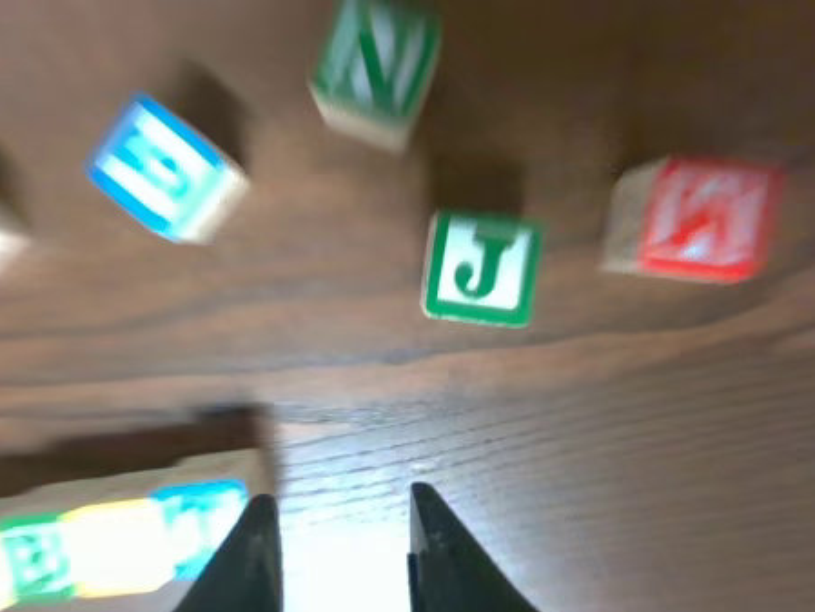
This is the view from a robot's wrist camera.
(1) The blue cube near x=164, y=173: how do the jaws need to move on all three axes to get there?
(1) 47 mm to the left; 40 mm down; 100 mm forward (2) 47 mm to the left; 40 mm up; 100 mm forward (3) 47 mm to the right; 40 mm up; 100 mm forward (4) 47 mm to the right; 40 mm down; 100 mm forward
Solution: 2
(2) What's the planar correction from the current tool axis to the yellow block near x=117, y=542?
(1) 67 mm to the right; 69 mm down (2) 67 mm to the right; 69 mm up (3) 67 mm to the left; 69 mm down (4) 67 mm to the left; 69 mm up
Solution: 3
(3) What move in the plane perpendicular to the gripper's axis makes the tool tip face the green block near x=483, y=253 head-on?
(1) 43 mm to the right; 21 mm up (2) 43 mm to the left; 21 mm up (3) 43 mm to the left; 21 mm down (4) 43 mm to the right; 21 mm down
Solution: 1
(4) How big is the sideways gap from the hand to the small green-faced wooden cube near x=378, y=60, and which way?
Solution: 13 mm to the right.
